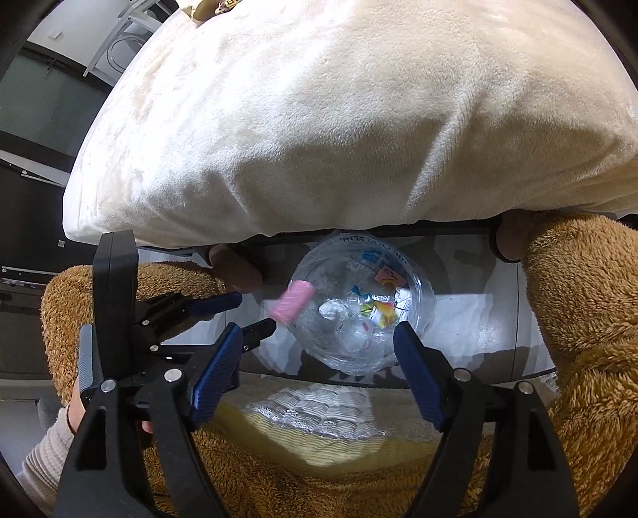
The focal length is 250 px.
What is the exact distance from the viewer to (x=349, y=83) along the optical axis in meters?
0.106

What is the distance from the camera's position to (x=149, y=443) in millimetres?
147

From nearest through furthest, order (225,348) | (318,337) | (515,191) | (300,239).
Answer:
(225,348), (515,191), (318,337), (300,239)

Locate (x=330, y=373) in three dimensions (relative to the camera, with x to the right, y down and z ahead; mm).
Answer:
(34, 264, 549)

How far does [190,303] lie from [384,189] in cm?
19.8

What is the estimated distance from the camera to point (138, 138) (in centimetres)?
18.8

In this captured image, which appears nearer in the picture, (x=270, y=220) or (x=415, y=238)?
(x=270, y=220)

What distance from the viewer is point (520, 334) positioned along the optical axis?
0.386 metres

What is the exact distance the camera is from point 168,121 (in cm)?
16.5

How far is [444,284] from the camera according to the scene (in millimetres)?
474

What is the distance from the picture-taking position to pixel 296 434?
267mm

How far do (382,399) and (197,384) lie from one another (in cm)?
37.7

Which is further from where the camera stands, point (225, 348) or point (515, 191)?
point (515, 191)

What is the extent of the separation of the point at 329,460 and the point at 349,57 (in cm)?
36.4

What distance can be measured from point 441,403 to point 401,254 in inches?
12.98

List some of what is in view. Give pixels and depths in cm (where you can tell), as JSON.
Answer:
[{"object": "clear trash bag", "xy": [361, 303]}, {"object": "pillow", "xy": [339, 120], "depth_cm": 11.9}, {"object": "pink wrapper", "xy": [294, 306]}]

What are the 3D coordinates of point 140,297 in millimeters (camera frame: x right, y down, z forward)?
(-277, 52, 312)

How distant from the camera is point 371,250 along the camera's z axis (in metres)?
0.507
